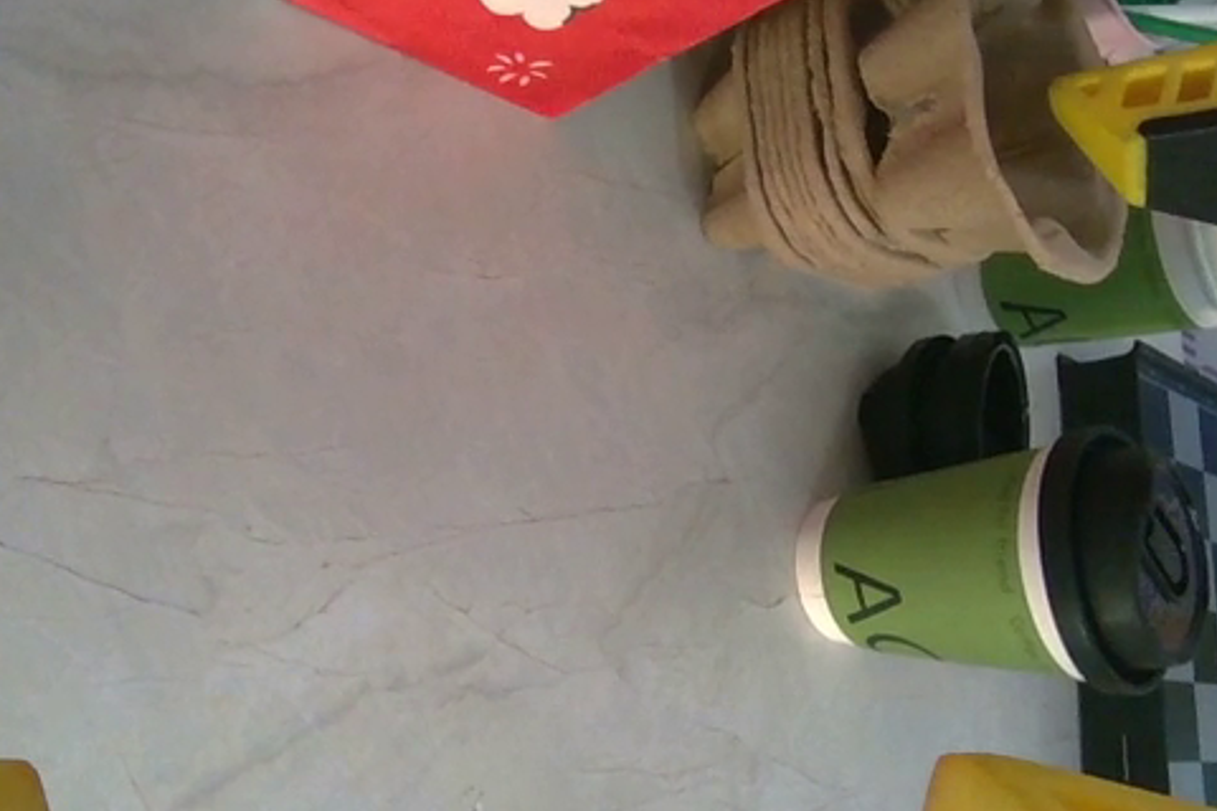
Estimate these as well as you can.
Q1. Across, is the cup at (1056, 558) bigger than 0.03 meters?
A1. yes

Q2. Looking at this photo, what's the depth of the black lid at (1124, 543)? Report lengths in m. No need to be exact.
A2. 0.30 meters

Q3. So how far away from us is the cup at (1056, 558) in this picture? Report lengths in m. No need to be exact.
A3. 0.31 meters

